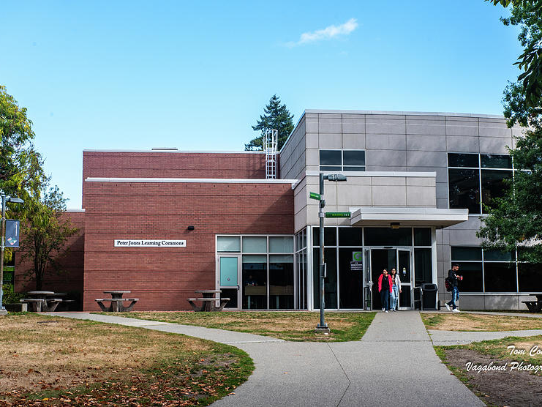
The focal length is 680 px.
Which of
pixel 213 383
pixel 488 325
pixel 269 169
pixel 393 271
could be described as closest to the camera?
pixel 213 383

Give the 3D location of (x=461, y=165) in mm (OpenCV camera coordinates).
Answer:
(8691, -1748, 31180)

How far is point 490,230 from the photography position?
2707 cm

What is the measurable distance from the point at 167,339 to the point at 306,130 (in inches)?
684

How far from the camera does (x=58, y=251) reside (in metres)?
35.4

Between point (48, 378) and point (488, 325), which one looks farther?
point (488, 325)

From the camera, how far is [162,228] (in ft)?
95.4

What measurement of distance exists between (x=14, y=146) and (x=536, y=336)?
82.8 feet

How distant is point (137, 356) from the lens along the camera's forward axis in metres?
12.1

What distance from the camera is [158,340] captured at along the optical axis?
581 inches

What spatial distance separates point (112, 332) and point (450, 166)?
64.1 feet

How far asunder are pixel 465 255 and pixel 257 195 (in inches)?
388

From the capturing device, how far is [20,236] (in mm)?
34805

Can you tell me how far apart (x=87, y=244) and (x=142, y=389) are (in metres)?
20.9

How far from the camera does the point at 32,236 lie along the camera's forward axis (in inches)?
1359

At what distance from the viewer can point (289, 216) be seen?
29476 millimetres

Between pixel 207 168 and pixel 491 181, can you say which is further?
pixel 207 168

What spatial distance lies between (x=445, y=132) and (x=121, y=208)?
14.9 meters

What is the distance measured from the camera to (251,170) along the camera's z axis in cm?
4105

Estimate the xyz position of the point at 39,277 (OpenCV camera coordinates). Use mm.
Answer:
(-11834, 3789, 34781)

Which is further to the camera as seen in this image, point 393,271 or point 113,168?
point 113,168

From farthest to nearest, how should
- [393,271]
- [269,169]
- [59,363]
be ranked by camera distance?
[269,169], [393,271], [59,363]

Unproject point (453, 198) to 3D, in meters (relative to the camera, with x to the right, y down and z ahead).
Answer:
(8.25, -0.22, 31.04)
